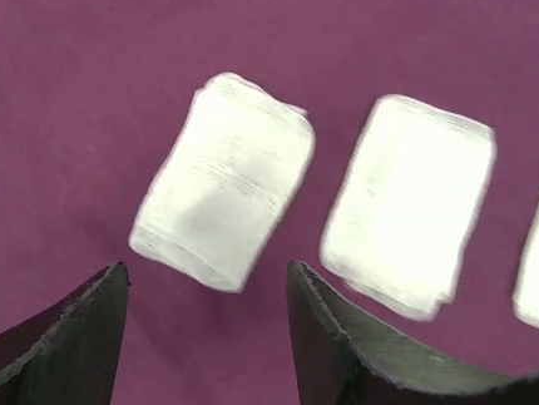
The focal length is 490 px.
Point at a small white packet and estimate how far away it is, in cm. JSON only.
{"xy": [404, 215], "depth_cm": 18.3}
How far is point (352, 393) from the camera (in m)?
0.074
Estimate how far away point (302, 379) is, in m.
0.120
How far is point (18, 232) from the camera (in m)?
0.191
